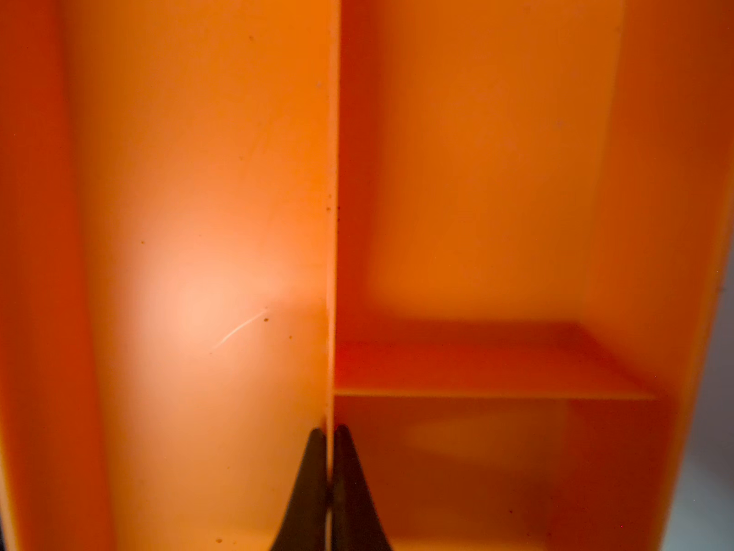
Operator: the depth at the point at (467, 532)? I need it in inches. Answer in JSON.
Robot: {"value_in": 4.9}
Operator: How far are the point at (361, 342) and the point at (683, 165) from each other? I need it in inches. Answer in JSON.
Robot: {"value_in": 3.6}
Operator: How far off is the point at (313, 357) from whoever took this picture? I need it in inches. Answer in JSON.
Robot: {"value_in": 4.0}
